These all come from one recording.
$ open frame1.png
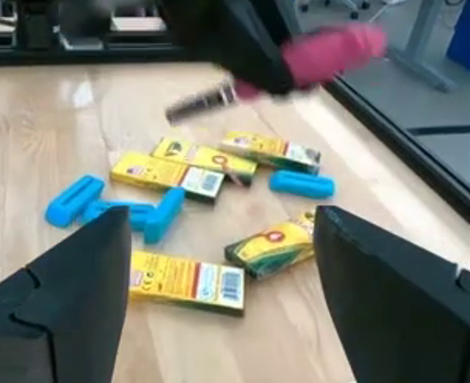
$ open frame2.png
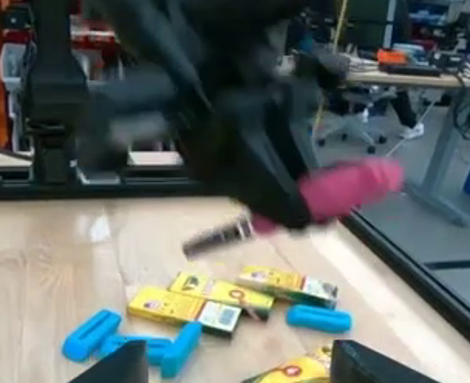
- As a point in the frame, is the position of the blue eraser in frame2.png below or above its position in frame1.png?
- Below
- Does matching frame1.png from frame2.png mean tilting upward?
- No
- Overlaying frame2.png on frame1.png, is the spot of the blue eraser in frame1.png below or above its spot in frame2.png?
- Above
